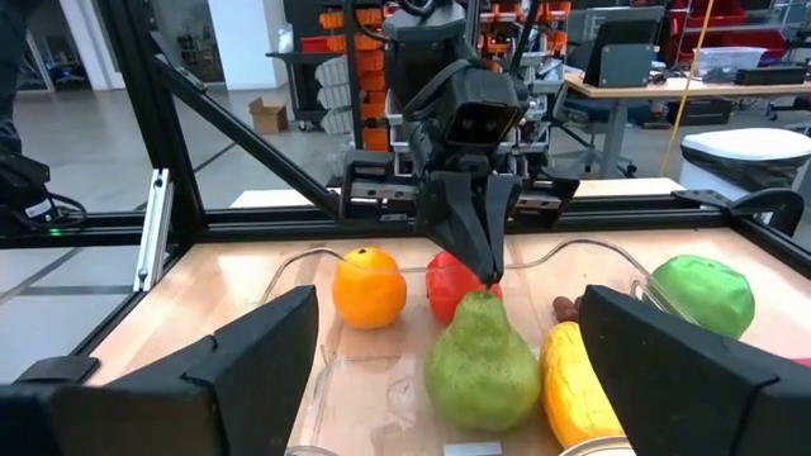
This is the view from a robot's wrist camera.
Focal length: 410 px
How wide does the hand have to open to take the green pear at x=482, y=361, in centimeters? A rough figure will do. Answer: 8 cm
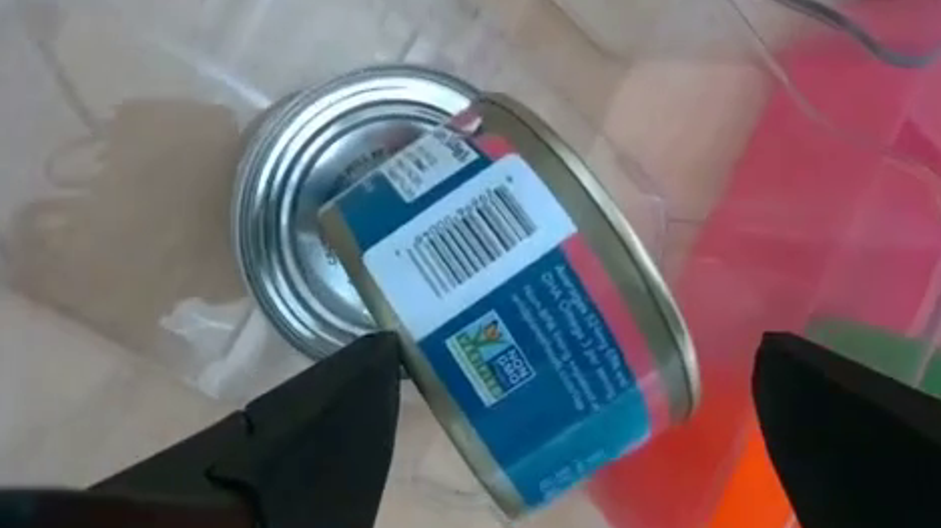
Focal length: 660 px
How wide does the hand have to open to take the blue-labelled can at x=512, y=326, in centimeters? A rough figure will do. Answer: 4 cm
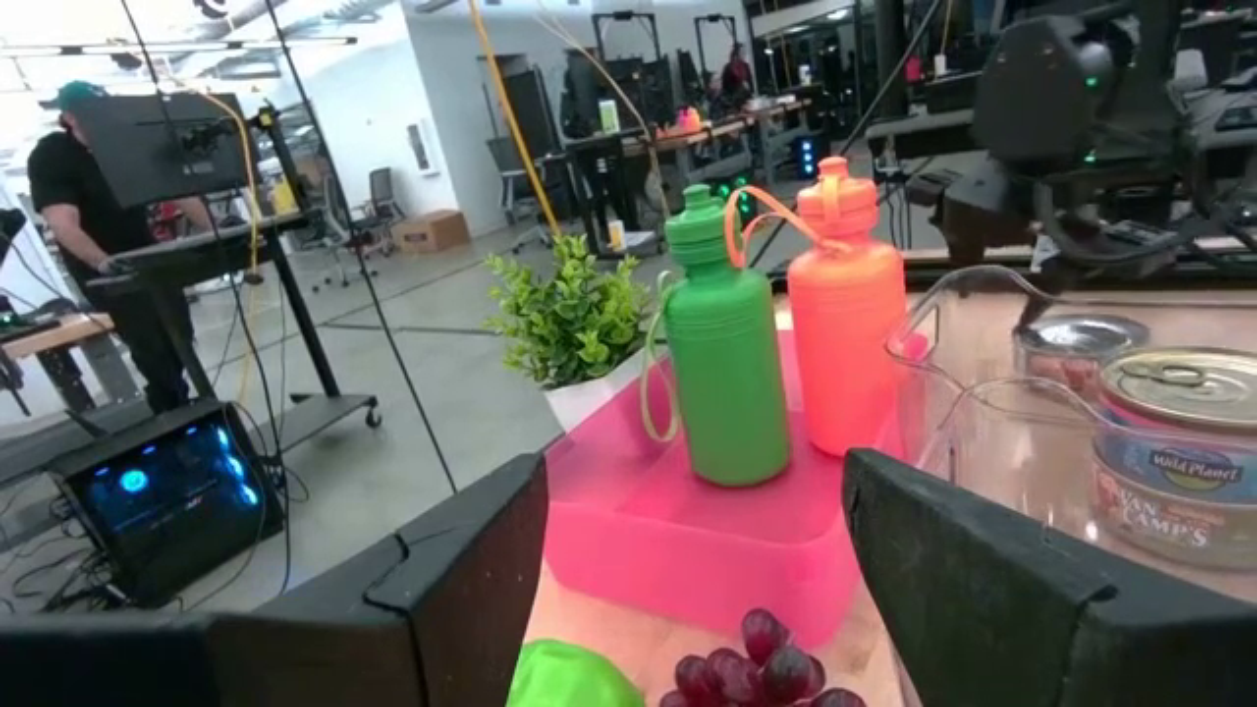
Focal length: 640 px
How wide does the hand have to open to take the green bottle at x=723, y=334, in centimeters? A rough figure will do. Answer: 7 cm
